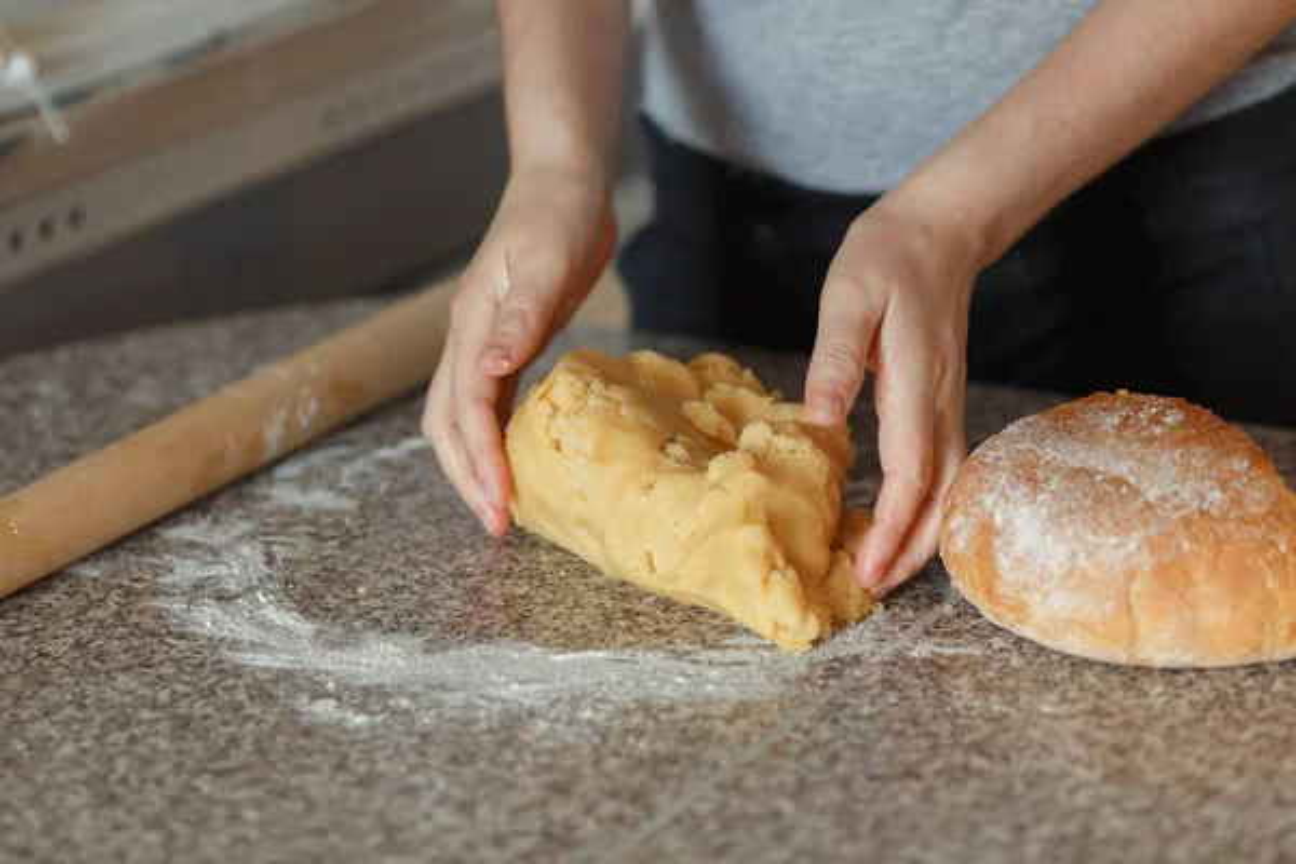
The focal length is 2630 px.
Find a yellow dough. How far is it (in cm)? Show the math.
Position in the image: (692, 489)
Opposite edges: (523, 402), (869, 597)
Span in pixels = sqrt((869 - 523)^2 + (597 - 402)^2) = 397 px
Actual span: about 17.0 cm
Distance from the camera = focal length * actual span / span in pixels = 2630 * 17.0 / 397 = 112.6 cm
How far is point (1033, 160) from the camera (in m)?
1.150
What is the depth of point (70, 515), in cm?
120.2
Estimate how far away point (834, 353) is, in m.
1.096
